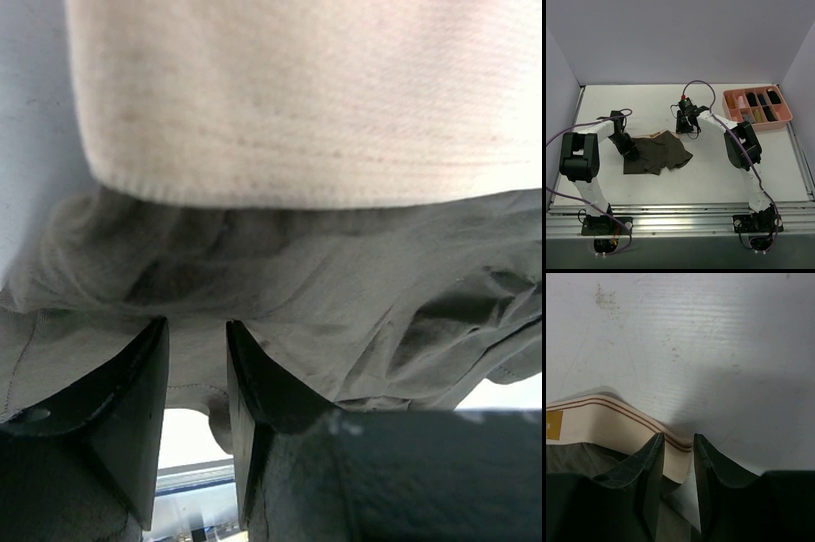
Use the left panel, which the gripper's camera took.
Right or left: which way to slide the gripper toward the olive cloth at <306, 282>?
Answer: right
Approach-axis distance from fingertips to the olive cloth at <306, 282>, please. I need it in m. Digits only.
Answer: 0.006
